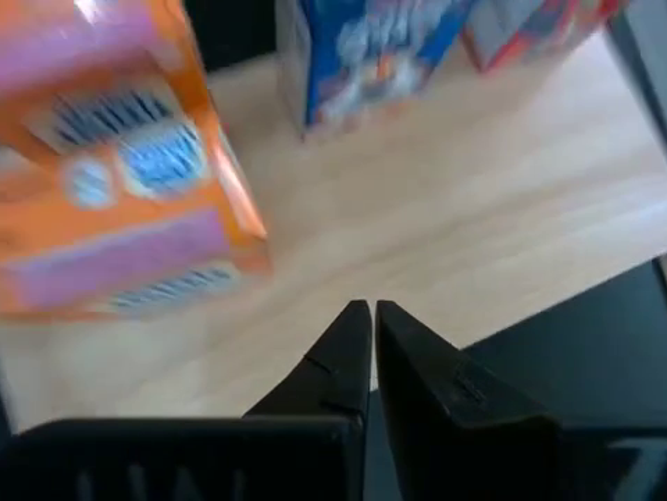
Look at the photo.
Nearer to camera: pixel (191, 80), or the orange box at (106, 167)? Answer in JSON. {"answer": "orange box at (106, 167)"}
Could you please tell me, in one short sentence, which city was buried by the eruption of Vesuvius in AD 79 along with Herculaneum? Pompeii was buried along with Herculaneum by the eruption of Vesuvius in AD 79.
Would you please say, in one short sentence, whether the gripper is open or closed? The gripper looks closed, or very nearly so, as its two fingers are almost touching.
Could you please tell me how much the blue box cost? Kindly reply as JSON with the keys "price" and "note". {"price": null, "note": "I'm sorry, but I can't tell the price of the blue box from the photo."}
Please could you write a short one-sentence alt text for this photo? A blurry view past a dark gripper shows colourful boxes on a pale wood-look surface.
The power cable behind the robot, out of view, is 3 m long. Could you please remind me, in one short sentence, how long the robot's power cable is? The robot's power cable is 3 m long.
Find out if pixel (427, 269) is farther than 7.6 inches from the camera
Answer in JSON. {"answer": true}
